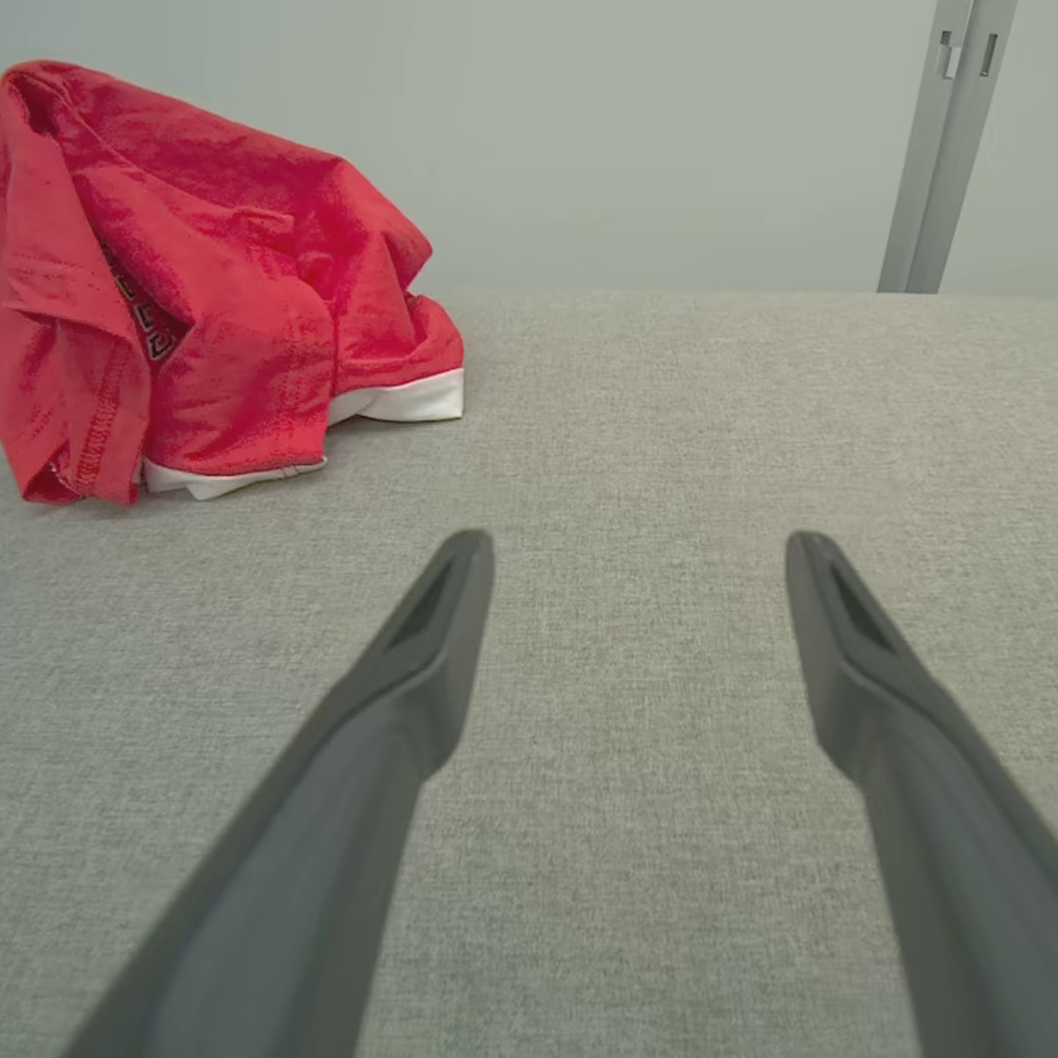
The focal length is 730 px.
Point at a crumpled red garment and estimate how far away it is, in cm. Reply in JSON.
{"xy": [186, 285], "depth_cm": 24.8}
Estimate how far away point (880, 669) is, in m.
0.083
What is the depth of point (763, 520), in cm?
26.0
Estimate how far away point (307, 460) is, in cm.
27.2
